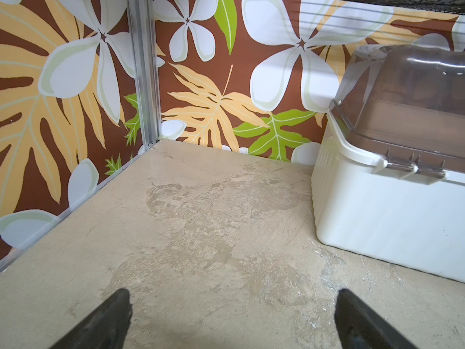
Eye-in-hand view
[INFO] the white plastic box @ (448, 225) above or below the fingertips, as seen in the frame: above
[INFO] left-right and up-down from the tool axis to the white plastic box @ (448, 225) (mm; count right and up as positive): (229, -47)
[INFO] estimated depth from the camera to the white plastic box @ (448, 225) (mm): 220
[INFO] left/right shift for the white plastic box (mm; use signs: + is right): 229
